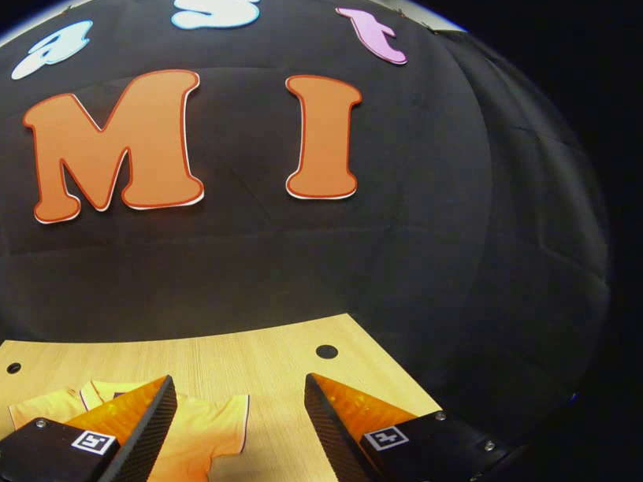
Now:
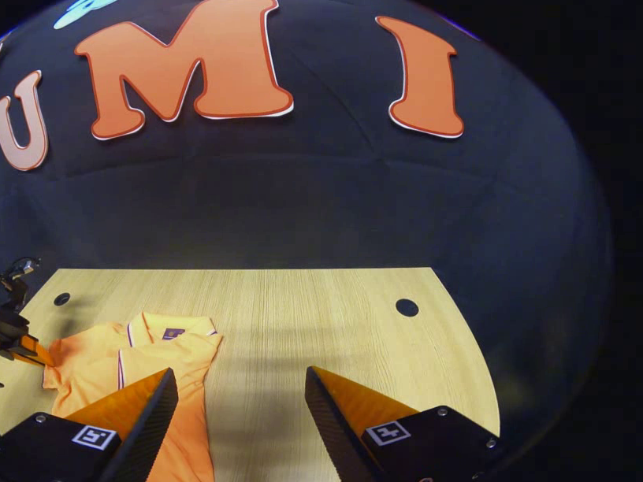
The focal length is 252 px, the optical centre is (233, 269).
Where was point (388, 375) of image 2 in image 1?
hidden
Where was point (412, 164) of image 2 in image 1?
[311, 228]
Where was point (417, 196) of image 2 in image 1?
[319, 255]
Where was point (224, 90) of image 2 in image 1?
[147, 181]
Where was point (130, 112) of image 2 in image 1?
[68, 198]
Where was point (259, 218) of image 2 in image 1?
[182, 292]
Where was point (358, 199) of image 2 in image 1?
[266, 267]
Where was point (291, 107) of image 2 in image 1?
[201, 195]
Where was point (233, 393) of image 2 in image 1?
[184, 443]
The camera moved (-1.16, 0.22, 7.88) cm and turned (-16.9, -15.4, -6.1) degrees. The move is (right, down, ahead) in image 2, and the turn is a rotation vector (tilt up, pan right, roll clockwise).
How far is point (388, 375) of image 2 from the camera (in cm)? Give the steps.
In image 1: hidden, so can't triangulate
Estimated depth ≈ 32.6 cm
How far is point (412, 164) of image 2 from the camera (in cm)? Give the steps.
In image 1: (311, 228)
Lens distortion: too large to triangulate
Estimated depth ≈ 34.4 cm
